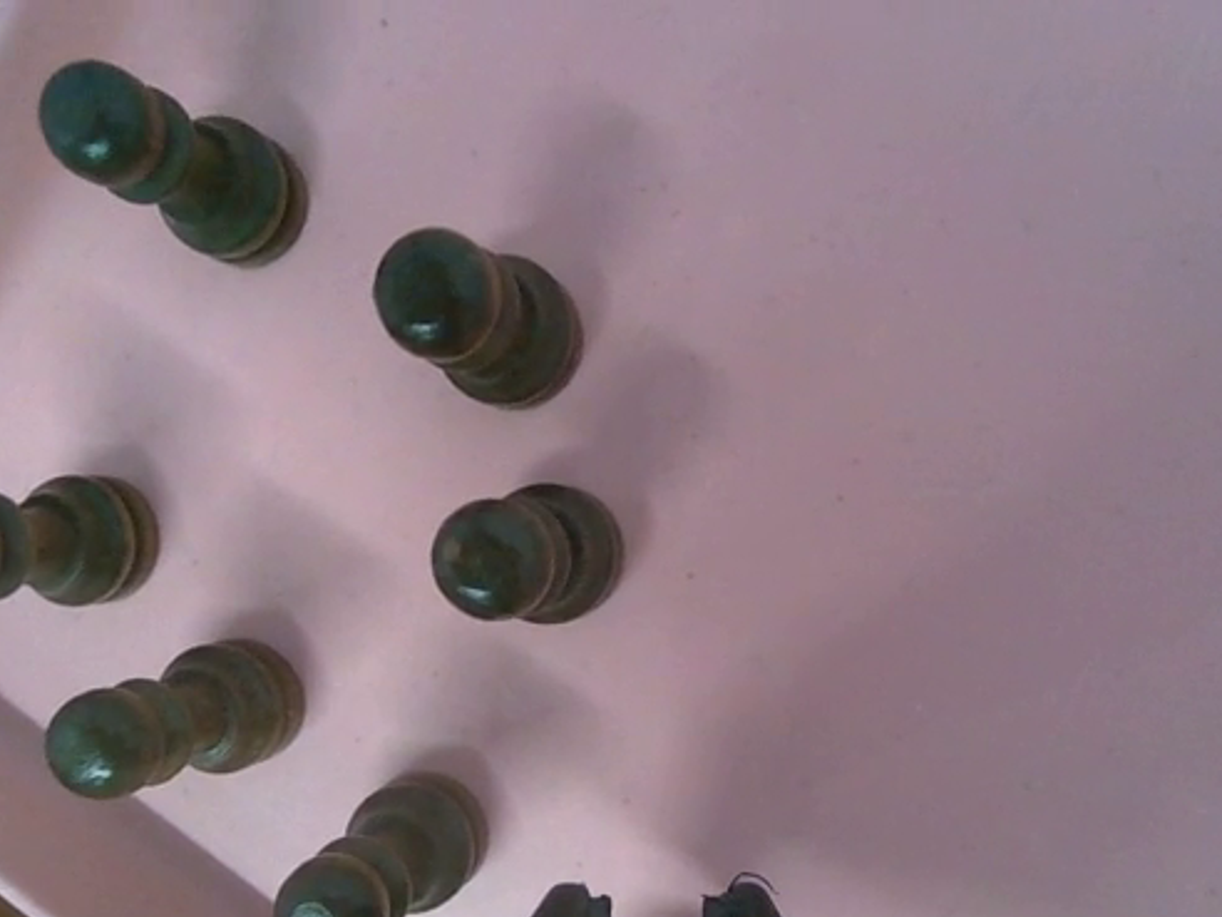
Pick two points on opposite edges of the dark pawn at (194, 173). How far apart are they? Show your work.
Physical size ≈ 2.8 cm
Endpoints: (42, 97), (302, 227)
Size in the image = √((302 − 42)² + (227 − 97)²) = 291 px
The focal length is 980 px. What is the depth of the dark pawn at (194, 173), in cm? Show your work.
Depth = focal length × physical size / size in the image = 980 × 2.8 / 291 = 9.4 cm
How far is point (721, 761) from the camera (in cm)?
10.9
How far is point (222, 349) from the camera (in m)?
0.115
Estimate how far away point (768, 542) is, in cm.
10.6
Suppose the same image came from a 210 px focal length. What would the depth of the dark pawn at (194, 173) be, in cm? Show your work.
Depth = focal length × physical size / size in the image = 210 × 2.8 / 291 = 2.0 cm
